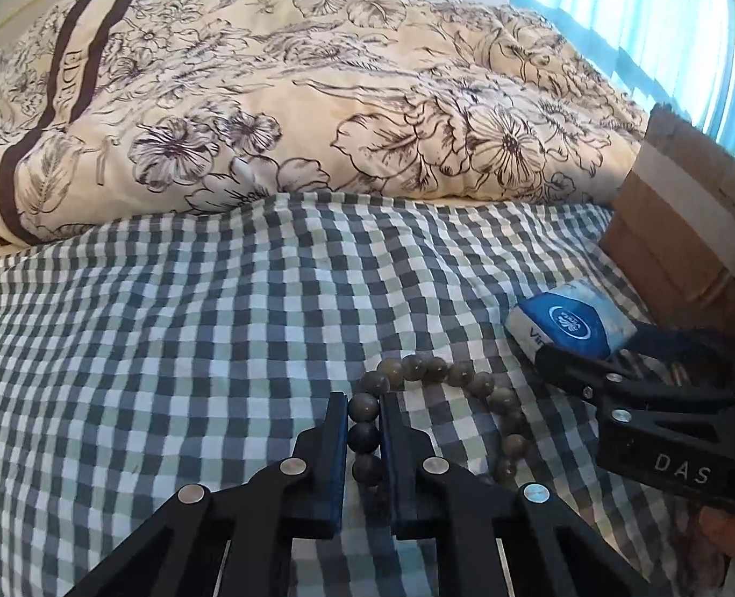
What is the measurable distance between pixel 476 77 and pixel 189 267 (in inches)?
13.72

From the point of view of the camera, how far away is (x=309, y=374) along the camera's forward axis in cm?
14.7

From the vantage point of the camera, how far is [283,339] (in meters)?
0.16

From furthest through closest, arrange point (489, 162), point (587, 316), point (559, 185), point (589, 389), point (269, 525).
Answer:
point (559, 185) → point (489, 162) → point (587, 316) → point (589, 389) → point (269, 525)

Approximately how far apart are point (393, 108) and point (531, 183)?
143 millimetres

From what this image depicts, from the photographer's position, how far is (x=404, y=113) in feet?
0.76

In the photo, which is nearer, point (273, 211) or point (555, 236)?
point (273, 211)

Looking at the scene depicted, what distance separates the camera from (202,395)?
0.433ft

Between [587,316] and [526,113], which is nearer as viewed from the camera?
[587,316]

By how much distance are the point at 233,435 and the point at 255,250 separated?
12.0cm

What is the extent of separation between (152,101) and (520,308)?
35.7 cm

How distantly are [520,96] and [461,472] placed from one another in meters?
0.37

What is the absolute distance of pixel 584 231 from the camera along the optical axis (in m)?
0.26

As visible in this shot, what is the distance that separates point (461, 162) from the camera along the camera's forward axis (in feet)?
0.81

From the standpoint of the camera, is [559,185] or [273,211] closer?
[273,211]

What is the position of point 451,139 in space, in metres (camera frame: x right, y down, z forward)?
(0.068, -0.128, 0.239)

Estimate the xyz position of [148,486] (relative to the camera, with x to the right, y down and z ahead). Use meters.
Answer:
(-0.089, 0.075, 0.096)

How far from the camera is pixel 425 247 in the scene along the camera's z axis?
8.25 inches

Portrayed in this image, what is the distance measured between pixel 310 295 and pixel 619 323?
0.583 ft

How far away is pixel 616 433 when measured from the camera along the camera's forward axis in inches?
2.98

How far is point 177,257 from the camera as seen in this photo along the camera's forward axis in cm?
19.7

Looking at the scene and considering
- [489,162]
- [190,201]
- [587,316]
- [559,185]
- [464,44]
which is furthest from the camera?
[464,44]

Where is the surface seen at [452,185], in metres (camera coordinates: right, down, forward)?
(0.071, -0.094, 0.260)
